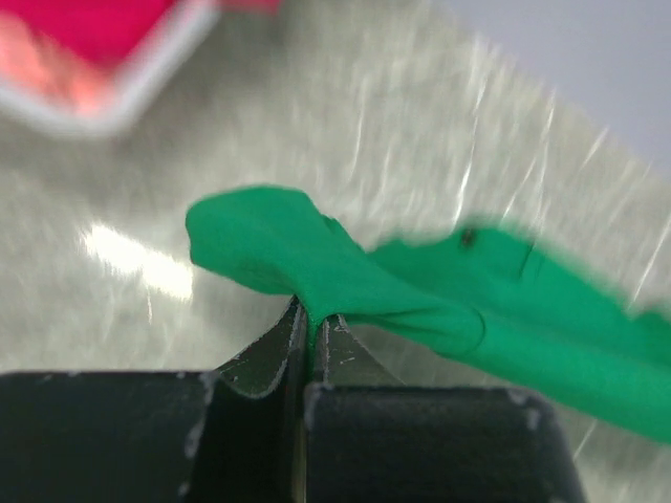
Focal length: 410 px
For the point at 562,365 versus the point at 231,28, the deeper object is the point at 231,28.
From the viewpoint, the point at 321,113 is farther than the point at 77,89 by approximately 98 mm.
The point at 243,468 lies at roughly 51 mm from the camera.
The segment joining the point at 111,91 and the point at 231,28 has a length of 193 mm.
